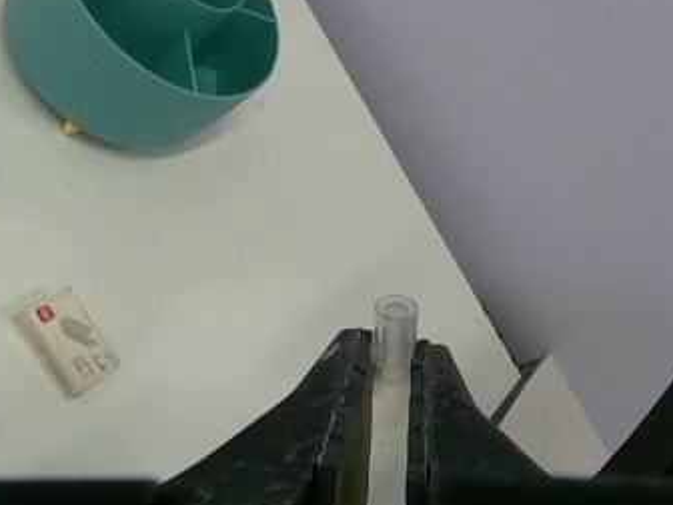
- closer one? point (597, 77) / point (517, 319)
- Point (597, 77), it seems.
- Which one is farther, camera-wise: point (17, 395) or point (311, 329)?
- The farther one is point (311, 329).
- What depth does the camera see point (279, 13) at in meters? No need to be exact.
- Estimated at 0.70 m.
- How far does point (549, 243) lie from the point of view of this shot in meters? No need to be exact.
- 0.74 m or so.
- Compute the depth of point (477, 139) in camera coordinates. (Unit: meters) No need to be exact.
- Approximately 0.74 m.
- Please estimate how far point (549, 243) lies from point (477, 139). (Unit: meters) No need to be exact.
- roughly 0.12 m
